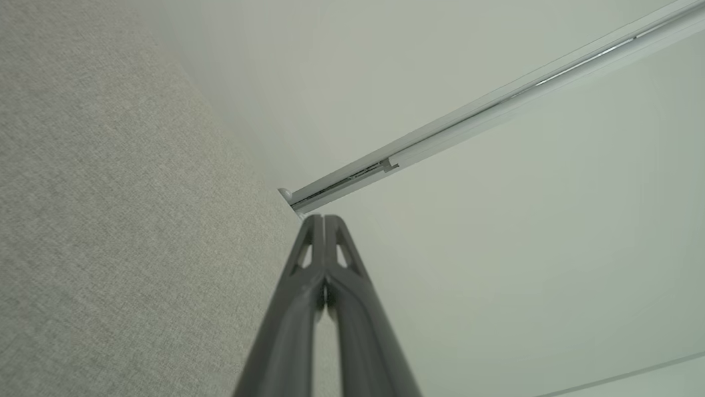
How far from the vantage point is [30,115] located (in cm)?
17.2

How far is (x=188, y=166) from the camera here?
28.5 cm

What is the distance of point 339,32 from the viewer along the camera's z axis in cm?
63.1

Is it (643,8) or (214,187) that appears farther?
(643,8)

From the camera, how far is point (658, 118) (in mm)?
701

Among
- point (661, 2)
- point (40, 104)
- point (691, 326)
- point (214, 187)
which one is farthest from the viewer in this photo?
point (691, 326)

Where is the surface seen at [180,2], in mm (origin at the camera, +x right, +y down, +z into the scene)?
(-328, -377, 593)

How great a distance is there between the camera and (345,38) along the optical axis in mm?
636

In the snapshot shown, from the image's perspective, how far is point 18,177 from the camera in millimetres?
153

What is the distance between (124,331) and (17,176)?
10.0cm

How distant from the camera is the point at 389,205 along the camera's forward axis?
2.643 feet

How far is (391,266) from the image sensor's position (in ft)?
2.94

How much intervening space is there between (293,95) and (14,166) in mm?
574

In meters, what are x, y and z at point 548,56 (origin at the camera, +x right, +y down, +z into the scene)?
(0.388, -0.281, 0.655)

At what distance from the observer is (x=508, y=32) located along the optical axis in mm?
636

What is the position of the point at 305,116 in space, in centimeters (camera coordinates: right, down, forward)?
(-10.3, -18.0, 71.1)

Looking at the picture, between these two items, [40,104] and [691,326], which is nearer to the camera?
[40,104]

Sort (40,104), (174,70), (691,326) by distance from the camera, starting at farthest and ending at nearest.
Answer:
(691,326) → (174,70) → (40,104)

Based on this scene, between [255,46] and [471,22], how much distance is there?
42.1cm

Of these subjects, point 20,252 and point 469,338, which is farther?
point 469,338

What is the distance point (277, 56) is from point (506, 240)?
27.73 inches

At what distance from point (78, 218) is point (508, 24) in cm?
72.9

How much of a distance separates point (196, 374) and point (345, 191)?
61.0 cm
